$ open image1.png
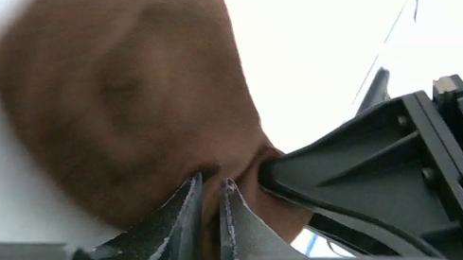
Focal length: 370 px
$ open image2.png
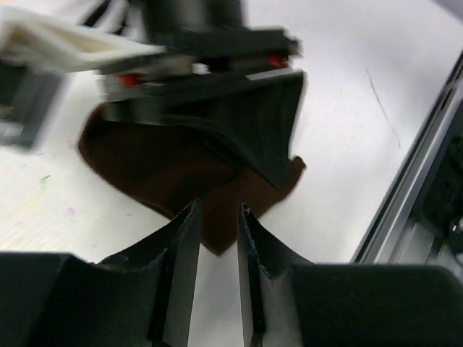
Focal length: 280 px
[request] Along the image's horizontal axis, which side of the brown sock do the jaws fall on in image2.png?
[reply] right
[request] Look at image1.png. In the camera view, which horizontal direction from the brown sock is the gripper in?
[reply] right
